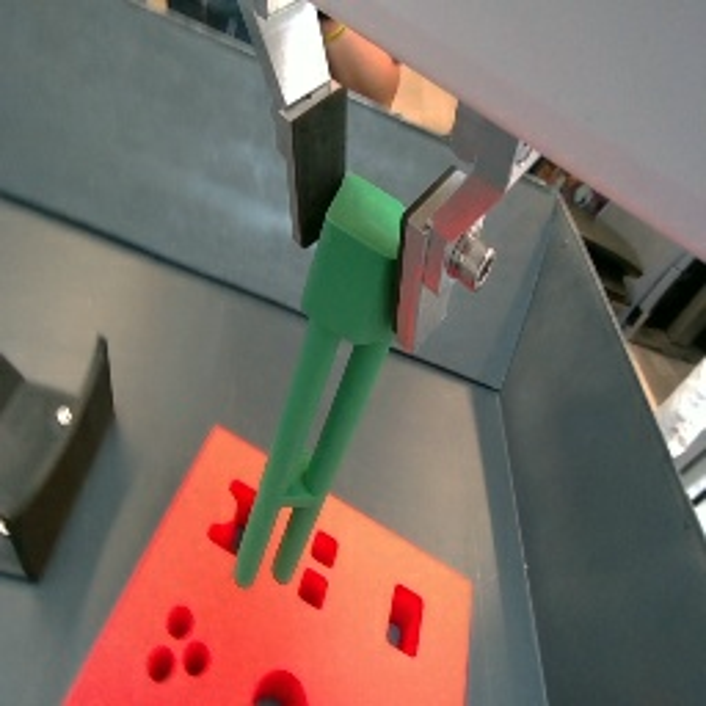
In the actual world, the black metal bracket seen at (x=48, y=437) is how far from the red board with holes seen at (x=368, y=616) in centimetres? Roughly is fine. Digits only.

28

